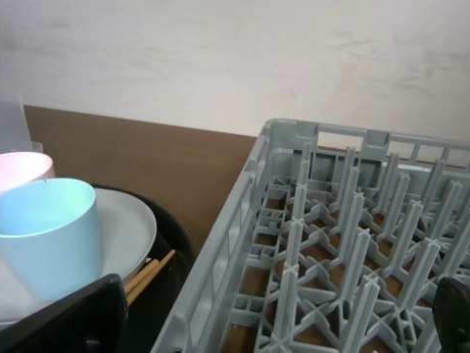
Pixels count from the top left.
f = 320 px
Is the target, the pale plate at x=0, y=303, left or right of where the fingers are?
left
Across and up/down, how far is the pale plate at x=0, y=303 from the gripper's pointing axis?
left: 0.234 meters and down: 0.139 meters
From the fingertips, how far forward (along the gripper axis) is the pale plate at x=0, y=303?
0.125 meters
